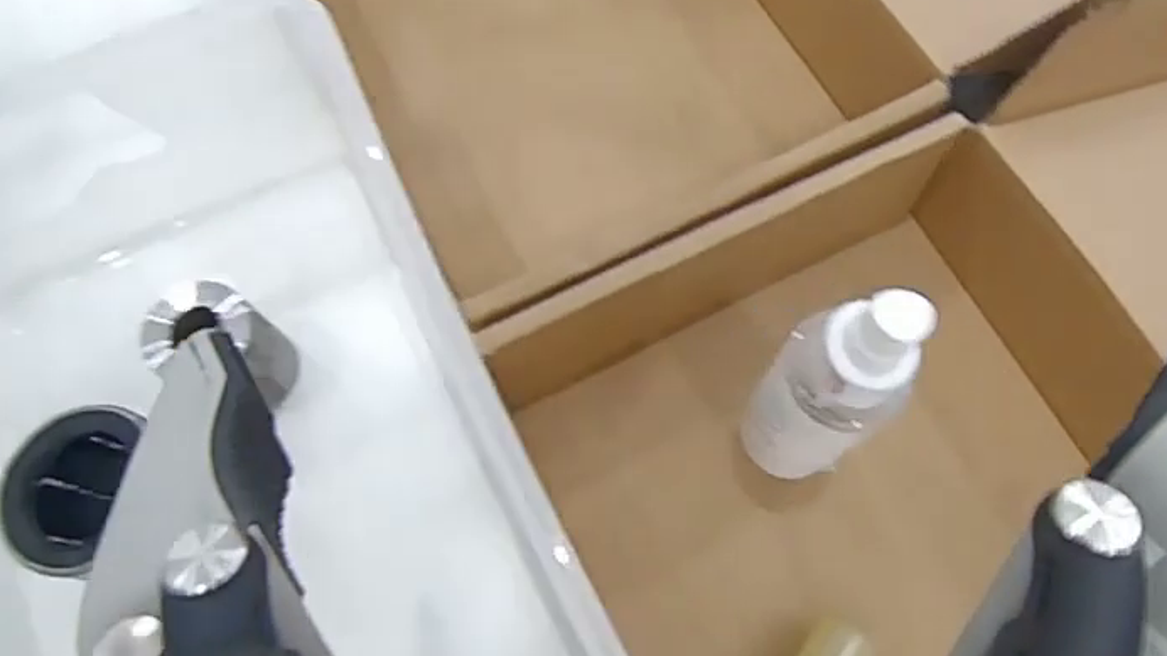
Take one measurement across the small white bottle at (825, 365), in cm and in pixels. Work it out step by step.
Physical size ≈ 3.8 cm
Edges: (792, 332), (884, 424)
Size in the image = √((884 − 792)² + (424 − 332)²) = 130 px
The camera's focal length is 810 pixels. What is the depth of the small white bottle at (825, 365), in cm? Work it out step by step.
Depth = focal length × physical size / size in the image = 810 × 3.8 / 130 = 23.7 cm
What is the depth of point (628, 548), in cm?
30.6
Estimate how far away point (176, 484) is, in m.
0.093
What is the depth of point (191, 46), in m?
0.276
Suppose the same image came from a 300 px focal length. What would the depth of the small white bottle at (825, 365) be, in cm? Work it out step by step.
Depth = focal length × physical size / size in the image = 300 × 3.8 / 130 = 8.8 cm
